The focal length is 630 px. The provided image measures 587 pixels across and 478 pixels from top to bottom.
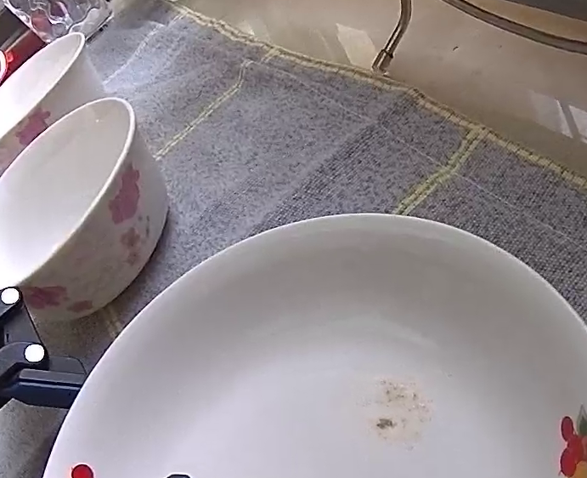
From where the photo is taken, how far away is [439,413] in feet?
0.55

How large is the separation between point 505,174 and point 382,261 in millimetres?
66

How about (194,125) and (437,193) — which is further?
(194,125)

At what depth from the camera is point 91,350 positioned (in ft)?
0.89

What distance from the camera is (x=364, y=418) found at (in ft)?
0.59

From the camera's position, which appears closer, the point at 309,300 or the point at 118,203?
the point at 309,300

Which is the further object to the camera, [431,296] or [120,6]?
[120,6]

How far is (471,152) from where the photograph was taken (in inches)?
9.12

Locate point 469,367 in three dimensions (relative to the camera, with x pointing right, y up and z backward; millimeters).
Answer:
(48, -35, -165)

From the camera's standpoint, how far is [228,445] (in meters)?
0.20

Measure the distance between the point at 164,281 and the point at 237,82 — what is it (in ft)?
0.43

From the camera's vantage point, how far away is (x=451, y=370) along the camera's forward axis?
0.558 ft

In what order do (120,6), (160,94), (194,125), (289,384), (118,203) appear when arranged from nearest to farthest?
(289,384), (118,203), (194,125), (160,94), (120,6)

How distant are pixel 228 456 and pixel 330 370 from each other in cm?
4.4

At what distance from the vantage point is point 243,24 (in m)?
0.40

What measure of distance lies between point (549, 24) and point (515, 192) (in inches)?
4.08

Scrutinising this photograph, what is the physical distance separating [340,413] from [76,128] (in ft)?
0.68

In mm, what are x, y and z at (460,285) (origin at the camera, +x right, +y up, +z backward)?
(45, -12, -166)

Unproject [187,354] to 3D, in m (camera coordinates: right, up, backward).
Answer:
(-0.037, -0.038, -0.212)

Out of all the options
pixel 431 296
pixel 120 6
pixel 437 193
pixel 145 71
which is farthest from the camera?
pixel 120 6

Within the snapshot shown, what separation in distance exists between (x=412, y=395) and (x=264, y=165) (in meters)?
0.14

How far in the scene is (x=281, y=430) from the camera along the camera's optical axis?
0.631ft

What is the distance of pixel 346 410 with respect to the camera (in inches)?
7.25
